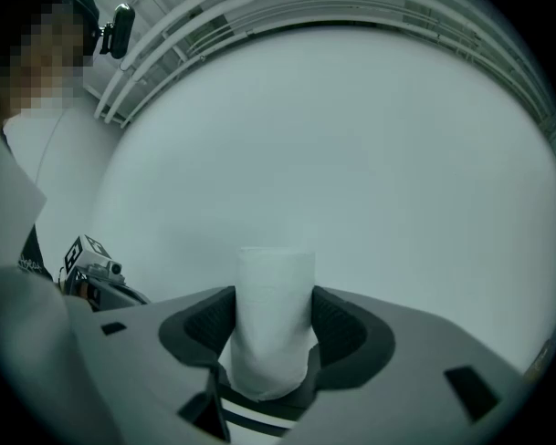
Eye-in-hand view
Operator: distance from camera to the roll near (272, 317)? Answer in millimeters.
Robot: About 74mm from the camera.
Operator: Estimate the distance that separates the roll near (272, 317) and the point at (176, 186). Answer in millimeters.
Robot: approx 325mm
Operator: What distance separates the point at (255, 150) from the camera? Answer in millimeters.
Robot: I'd say 223mm.
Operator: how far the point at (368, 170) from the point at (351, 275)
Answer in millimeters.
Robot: roughly 139mm
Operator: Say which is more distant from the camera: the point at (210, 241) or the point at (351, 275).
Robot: The point at (210, 241) is more distant.
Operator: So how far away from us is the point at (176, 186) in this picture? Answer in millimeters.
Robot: The depth is 263mm.
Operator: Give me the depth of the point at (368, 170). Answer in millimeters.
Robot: Close to 163mm.
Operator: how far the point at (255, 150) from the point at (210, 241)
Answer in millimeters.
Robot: ~172mm
